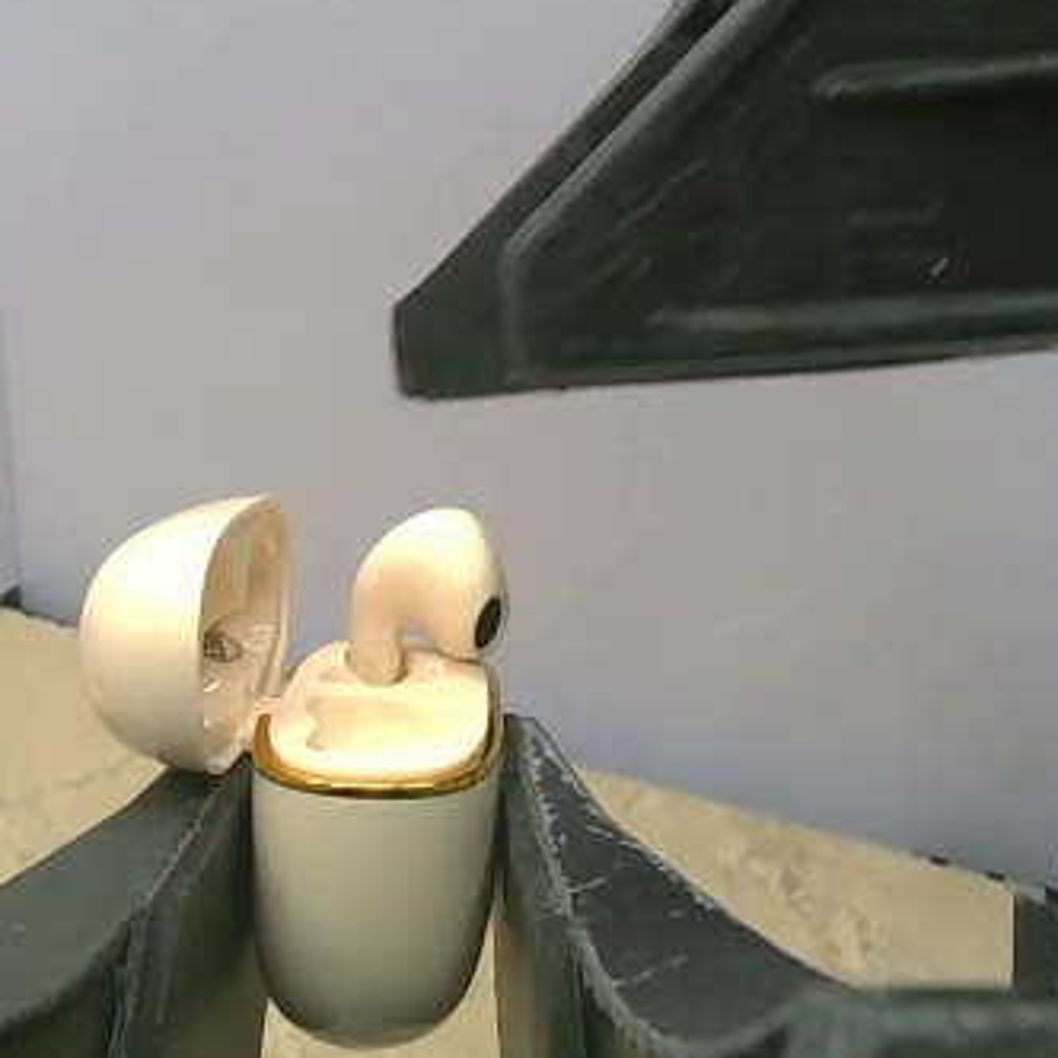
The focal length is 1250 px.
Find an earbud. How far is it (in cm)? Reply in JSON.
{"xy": [428, 572], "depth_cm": 13.8}
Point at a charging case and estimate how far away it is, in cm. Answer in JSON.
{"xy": [374, 779], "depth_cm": 10.6}
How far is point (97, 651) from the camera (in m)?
0.108
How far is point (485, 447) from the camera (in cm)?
74.4
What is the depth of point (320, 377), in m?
0.774
